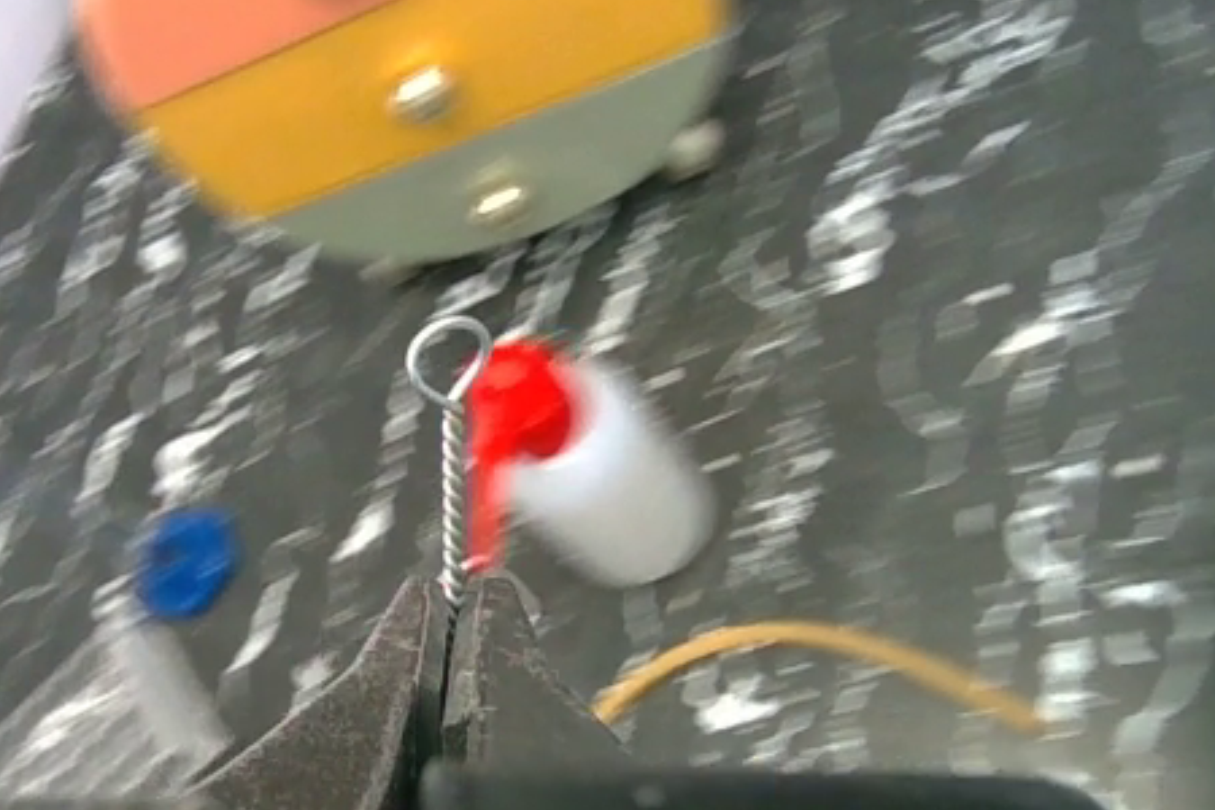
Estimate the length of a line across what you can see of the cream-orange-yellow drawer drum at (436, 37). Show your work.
Actual size ≈ 23.7 cm
Edges: (82, 37), (724, 37)
Size in pixels = 724 − 82 = 642 px
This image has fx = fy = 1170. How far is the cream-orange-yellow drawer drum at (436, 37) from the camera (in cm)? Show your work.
Distance from the camera = focal length × actual size ÷ size in pixels = 1170 × 23.7 ÷ 642 = 43.2 cm
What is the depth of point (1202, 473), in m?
0.414
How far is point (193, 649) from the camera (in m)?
0.564
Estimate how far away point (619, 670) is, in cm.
47.4
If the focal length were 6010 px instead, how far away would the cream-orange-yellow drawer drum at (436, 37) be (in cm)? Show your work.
Distance from the camera = focal length × actual size ÷ size in pixels = 6010 × 23.7 ÷ 642 = 221.9 cm
